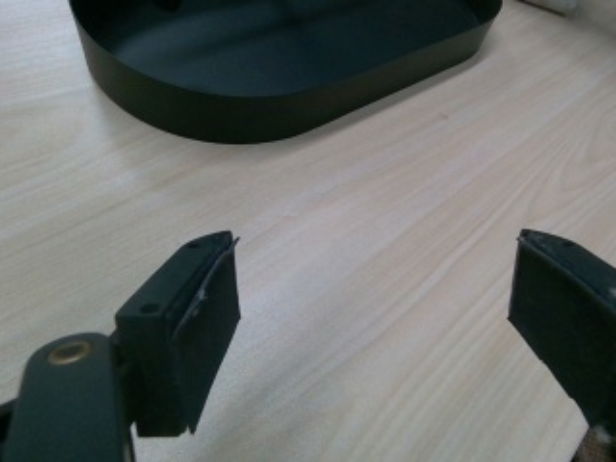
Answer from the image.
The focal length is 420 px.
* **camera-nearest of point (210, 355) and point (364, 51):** point (210, 355)
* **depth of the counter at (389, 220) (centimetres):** 20
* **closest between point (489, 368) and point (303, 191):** point (489, 368)
